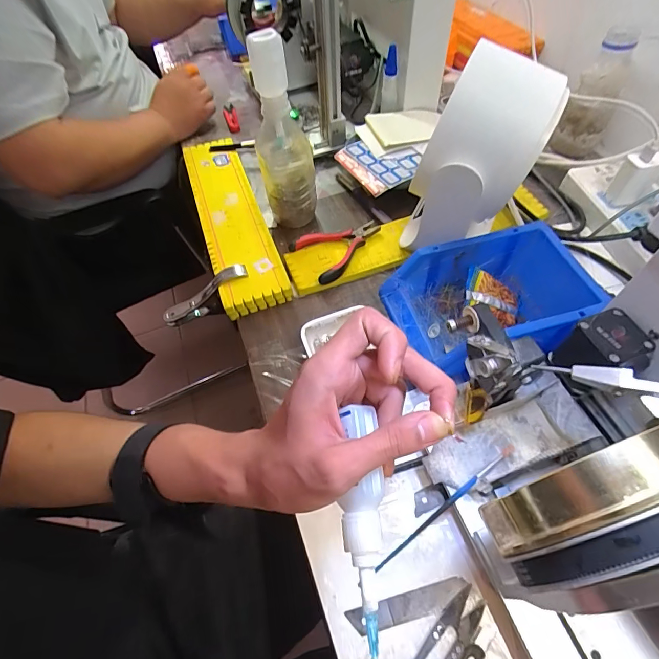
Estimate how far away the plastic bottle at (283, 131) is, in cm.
47.3
